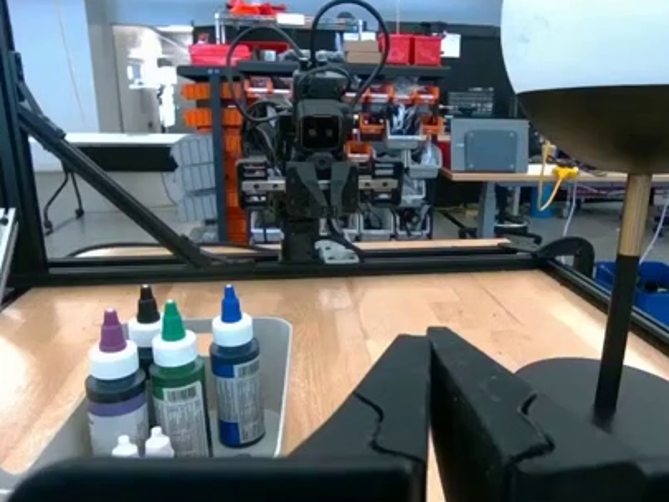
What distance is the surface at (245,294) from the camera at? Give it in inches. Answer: 27.6 inches.
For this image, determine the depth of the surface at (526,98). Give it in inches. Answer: 13.2 inches.
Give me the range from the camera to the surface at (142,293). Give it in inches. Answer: 14.9 inches.
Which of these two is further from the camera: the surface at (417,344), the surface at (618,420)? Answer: The surface at (618,420).
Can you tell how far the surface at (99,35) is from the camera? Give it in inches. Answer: 184.7 inches.
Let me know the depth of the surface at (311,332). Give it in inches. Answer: 23.1 inches.
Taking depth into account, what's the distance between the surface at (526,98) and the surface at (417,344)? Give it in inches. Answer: 11.3 inches.
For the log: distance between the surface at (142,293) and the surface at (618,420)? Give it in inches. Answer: 13.7 inches.
